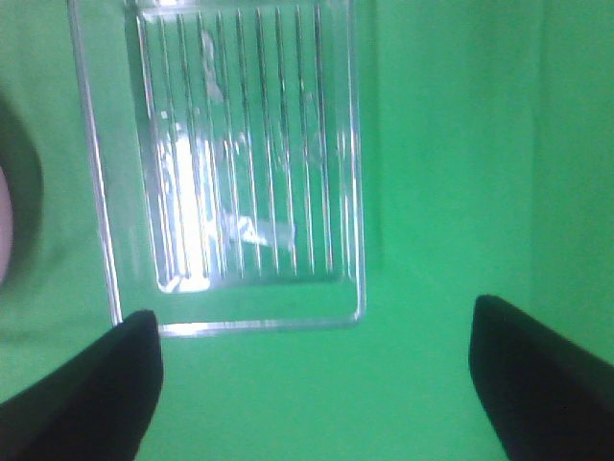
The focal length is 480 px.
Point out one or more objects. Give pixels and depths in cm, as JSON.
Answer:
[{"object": "ribbed tray", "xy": [230, 163], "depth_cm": 29.2}]

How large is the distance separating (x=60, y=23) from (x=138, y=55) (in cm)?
4.7

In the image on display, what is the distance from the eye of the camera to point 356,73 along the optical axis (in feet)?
0.929

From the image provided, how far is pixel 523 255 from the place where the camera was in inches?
11.98

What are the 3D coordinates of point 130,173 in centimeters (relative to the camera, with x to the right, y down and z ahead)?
(-10.7, -2.4, 29.3)

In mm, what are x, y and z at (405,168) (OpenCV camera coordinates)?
(60, -27, 294)

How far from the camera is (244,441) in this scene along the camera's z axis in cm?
33.3

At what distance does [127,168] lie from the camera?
11.53 inches

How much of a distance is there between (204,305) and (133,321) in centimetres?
20.9

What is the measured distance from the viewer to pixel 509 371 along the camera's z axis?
10.0 cm

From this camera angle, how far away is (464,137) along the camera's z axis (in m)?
0.290

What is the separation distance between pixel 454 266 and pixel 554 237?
0.064m

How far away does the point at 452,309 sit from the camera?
0.312 m

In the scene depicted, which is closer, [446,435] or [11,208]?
[11,208]

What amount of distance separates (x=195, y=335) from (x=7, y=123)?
0.567 feet

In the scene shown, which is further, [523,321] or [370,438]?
[370,438]

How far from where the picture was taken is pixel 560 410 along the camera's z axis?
0.272 ft

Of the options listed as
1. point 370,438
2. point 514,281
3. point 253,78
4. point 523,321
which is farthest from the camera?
point 370,438
